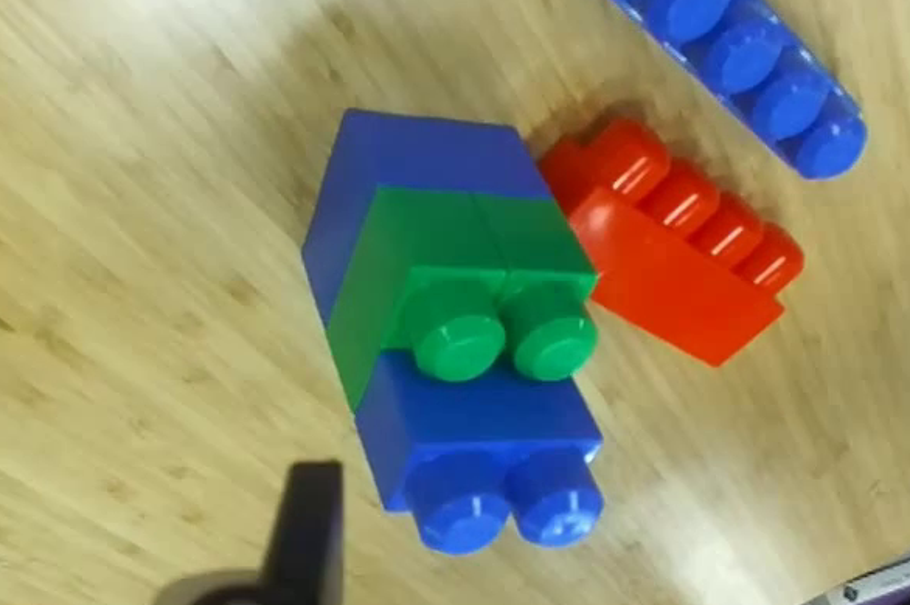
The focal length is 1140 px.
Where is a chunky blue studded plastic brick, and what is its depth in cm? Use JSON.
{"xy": [486, 442], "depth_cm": 32.9}
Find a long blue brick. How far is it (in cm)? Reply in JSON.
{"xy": [396, 152], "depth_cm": 35.8}
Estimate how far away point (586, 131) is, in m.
0.403
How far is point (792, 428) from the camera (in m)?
0.594
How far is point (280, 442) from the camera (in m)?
0.483
